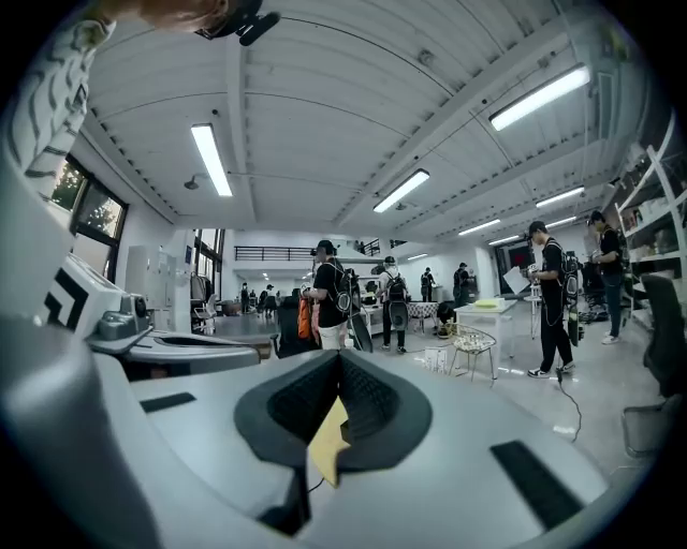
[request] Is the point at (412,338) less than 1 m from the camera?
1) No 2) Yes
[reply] 1) No
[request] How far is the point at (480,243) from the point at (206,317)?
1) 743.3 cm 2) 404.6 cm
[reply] 1) 743.3 cm
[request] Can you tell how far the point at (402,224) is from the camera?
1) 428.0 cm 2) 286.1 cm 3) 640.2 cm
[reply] 1) 428.0 cm
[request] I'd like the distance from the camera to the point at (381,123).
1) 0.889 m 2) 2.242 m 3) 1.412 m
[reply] 3) 1.412 m
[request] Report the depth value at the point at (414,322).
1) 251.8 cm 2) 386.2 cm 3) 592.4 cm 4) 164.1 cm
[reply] 2) 386.2 cm
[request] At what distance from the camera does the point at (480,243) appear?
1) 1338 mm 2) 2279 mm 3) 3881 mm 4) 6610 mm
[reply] 3) 3881 mm
